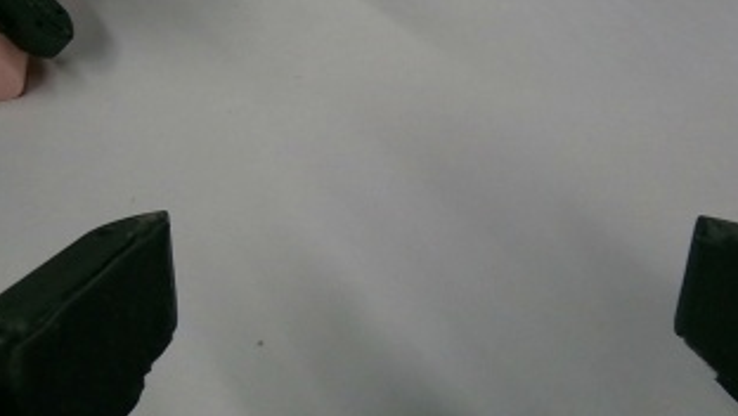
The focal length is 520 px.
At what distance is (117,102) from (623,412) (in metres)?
0.226

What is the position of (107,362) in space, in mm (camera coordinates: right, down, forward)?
(-35, 21, 70)

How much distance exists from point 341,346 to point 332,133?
84mm

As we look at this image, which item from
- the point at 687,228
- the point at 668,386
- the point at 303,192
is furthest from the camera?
the point at 303,192

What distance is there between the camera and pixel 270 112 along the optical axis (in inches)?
8.33

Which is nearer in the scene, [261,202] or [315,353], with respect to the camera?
[315,353]

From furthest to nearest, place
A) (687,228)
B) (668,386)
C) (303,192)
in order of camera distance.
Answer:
1. (303,192)
2. (687,228)
3. (668,386)

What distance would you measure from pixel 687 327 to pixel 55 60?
284 mm

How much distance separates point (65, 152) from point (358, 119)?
0.414 ft

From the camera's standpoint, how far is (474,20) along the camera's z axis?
0.733 ft

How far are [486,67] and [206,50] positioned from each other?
0.129m

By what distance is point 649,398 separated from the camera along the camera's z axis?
135 mm

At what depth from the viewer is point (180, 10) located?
26.1 cm

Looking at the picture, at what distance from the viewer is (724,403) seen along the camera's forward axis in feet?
0.431

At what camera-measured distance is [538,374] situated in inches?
5.60

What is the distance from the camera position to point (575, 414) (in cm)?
13.5

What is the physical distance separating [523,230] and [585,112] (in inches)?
2.22

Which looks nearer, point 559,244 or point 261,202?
point 559,244

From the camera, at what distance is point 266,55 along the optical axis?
23.2cm

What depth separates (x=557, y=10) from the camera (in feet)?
0.720

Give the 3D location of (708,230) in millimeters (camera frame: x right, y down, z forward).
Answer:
(56, 4, 84)

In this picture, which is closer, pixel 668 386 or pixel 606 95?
pixel 668 386

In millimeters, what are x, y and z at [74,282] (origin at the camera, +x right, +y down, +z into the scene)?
(-37, 9, 66)
